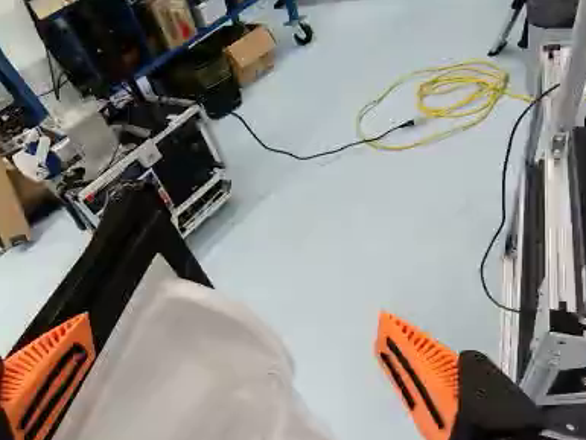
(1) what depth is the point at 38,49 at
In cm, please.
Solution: 98.8 centimeters
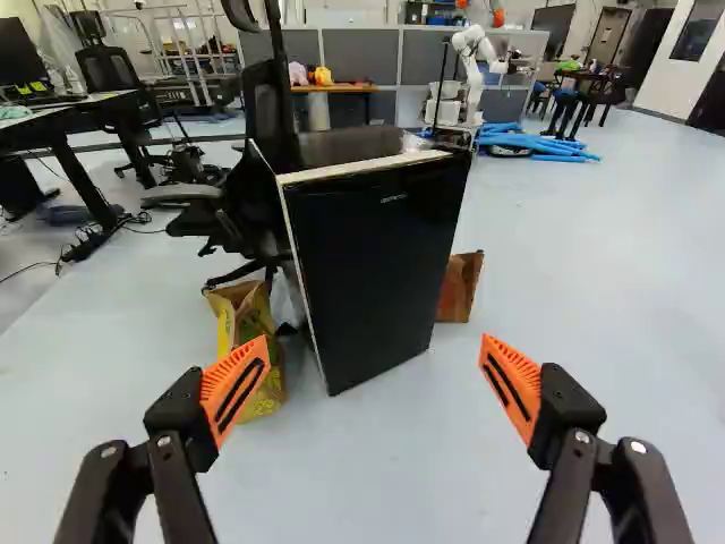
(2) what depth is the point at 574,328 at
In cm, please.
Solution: 125.9 centimeters
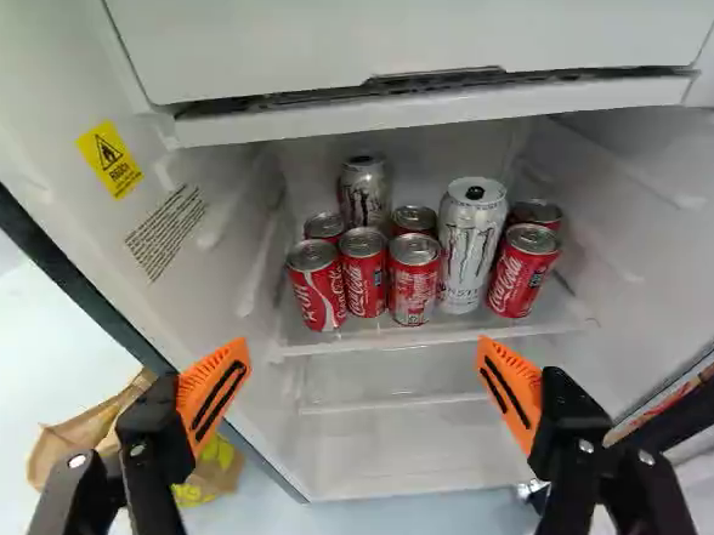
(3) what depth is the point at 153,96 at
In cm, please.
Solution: 16.9 centimeters
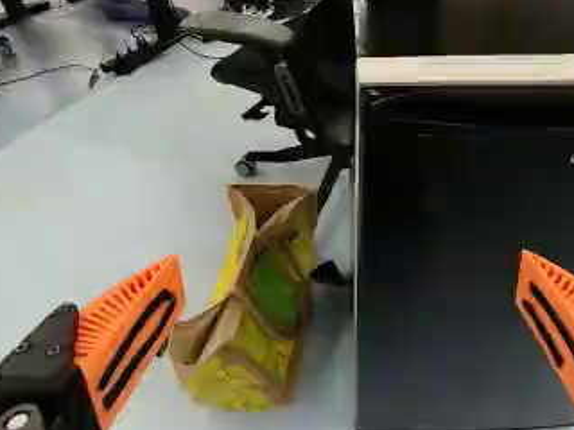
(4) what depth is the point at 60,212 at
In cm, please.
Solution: 148.3 centimeters
